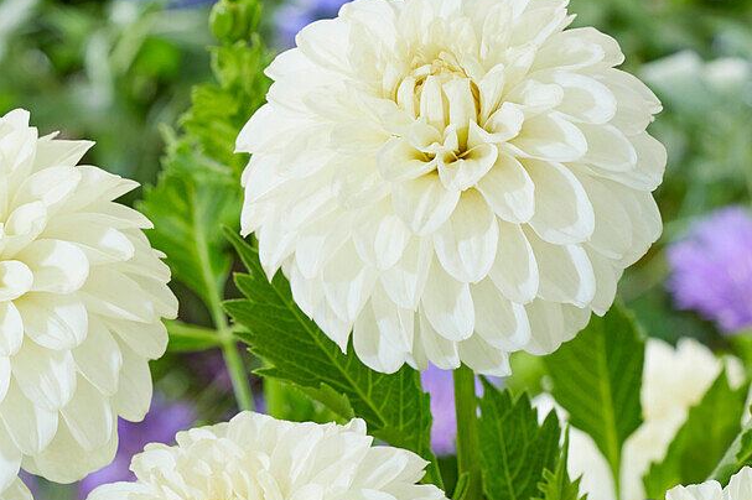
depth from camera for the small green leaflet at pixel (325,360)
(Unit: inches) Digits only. 20.0
